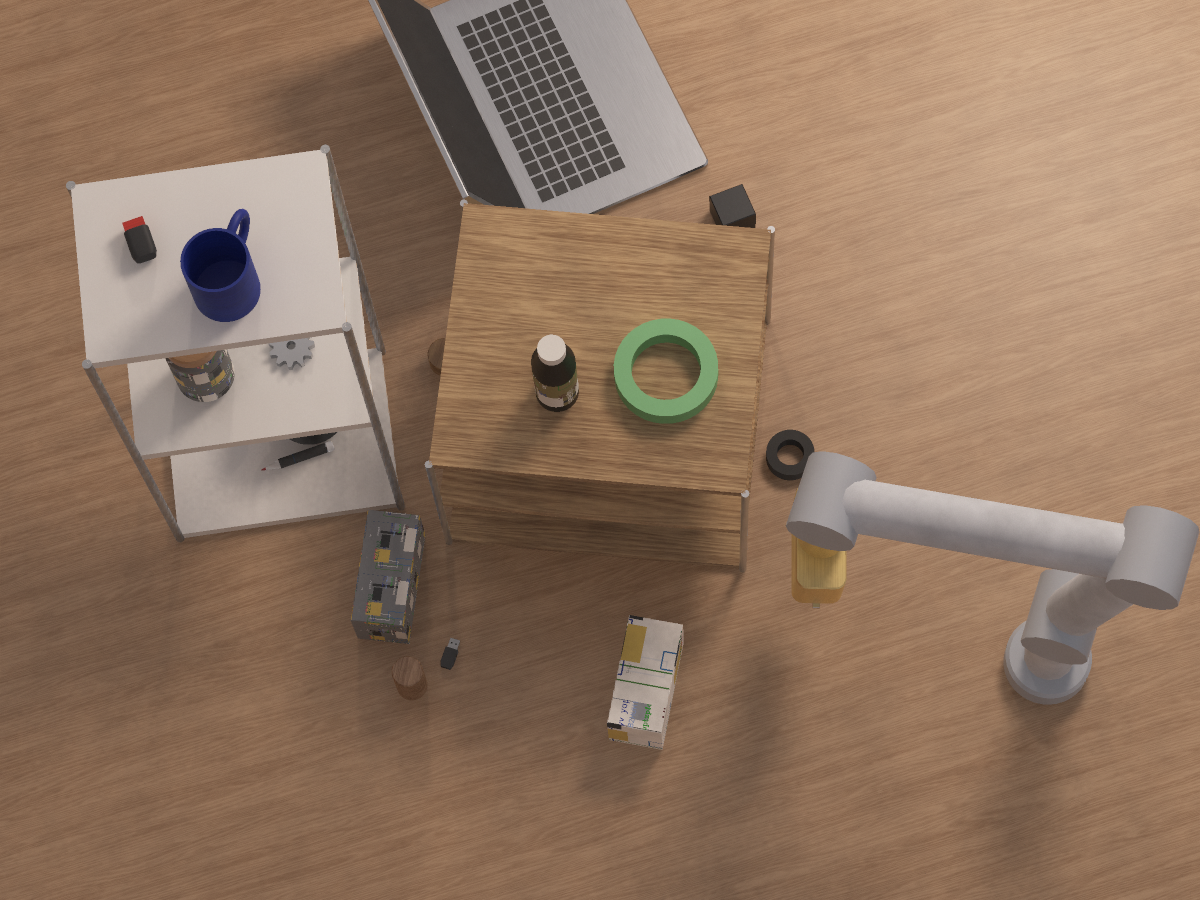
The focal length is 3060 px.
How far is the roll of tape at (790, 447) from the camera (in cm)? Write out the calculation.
Real size ≈ 6.0 cm
Opposite edges: (777, 475), (799, 431)
Size in the image = √((799 − 777)² + (475 − 431)²) = 49 px
Distance = focal length × real size ÷ size in the image = 3060 × 6.0 ÷ 49 = 374.7 cm
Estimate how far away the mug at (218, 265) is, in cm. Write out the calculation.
Real size ≈ 9.4 cm
Opposite edges: (213, 228), (227, 321)
Size in the image = √((227 − 213)² + (321 − 228)²) = 94 px
Distance = focal length × real size ÷ size in the image = 3060 × 9.4 ÷ 94 = 306.0 cm
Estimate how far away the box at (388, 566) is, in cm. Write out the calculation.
Real size ≈ 14.7 cm
Opposite edges: (378, 640), (397, 513)
Size in the image = √((397 − 378)² + (640 − 513)²) = 128 px
Distance = focal length × real size ÷ size in the image = 3060 × 14.7 ÷ 128 = 351.4 cm
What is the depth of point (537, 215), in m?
3.42
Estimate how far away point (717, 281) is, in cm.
338.6
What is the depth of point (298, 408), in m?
3.33
